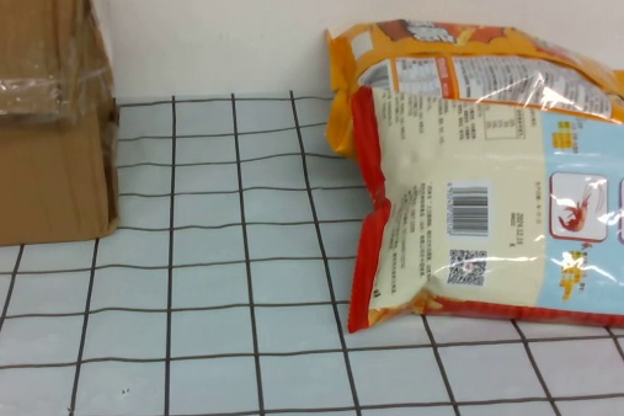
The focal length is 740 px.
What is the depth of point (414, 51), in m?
0.514
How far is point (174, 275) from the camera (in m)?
0.464
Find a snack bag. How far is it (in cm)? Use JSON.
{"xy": [497, 218], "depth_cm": 40.1}
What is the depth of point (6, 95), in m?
0.395
